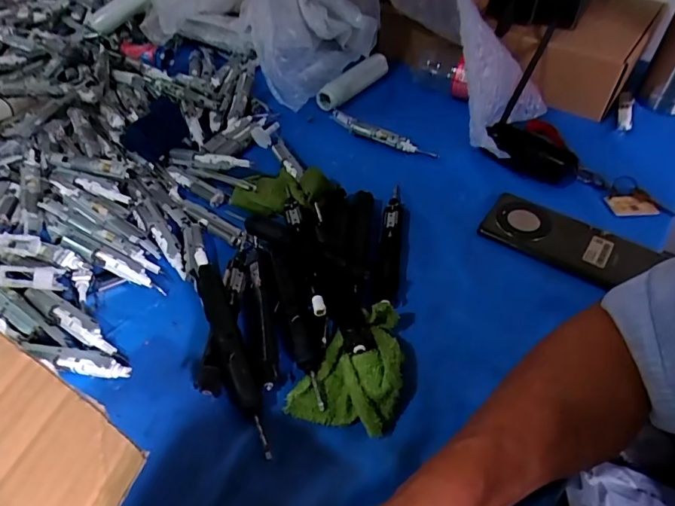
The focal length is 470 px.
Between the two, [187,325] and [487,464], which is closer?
[487,464]

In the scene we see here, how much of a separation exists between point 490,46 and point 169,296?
17.39 inches

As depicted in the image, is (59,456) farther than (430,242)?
No

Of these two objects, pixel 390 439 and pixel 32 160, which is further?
pixel 32 160

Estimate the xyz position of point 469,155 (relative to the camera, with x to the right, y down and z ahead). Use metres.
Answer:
(0.155, -0.114, 0.554)

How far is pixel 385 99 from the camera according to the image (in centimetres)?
69.4

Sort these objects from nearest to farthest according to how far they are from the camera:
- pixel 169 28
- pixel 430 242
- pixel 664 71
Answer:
pixel 430 242 → pixel 664 71 → pixel 169 28

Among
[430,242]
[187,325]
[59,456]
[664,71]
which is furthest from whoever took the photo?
[664,71]

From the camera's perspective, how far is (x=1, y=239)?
438 millimetres

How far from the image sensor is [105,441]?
22.0 cm

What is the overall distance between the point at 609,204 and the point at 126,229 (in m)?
0.506

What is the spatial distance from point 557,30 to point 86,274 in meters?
0.634

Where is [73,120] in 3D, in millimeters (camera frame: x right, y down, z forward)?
(-324, -162, 579)

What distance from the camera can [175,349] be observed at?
0.399 meters

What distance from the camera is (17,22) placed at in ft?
2.524

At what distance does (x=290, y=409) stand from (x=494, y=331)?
0.632ft

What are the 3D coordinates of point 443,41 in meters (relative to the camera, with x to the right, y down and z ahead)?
(0.152, -0.304, 0.679)

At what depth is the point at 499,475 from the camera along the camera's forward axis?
276mm

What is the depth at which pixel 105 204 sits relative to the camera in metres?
0.482

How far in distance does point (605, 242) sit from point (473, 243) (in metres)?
0.128

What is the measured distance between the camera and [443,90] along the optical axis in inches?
26.27

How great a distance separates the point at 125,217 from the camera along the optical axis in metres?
0.492

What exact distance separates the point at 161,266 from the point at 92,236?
7.0cm
